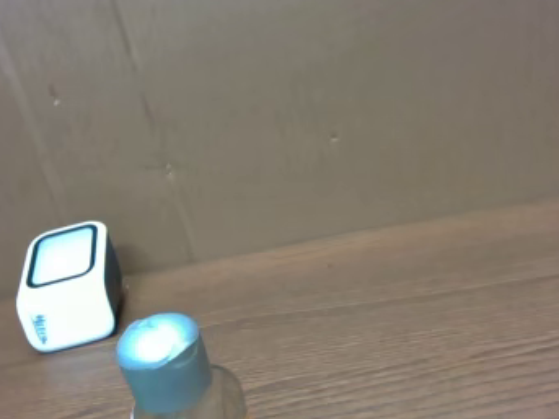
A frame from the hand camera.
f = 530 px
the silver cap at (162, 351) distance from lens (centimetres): 18
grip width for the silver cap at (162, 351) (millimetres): 29
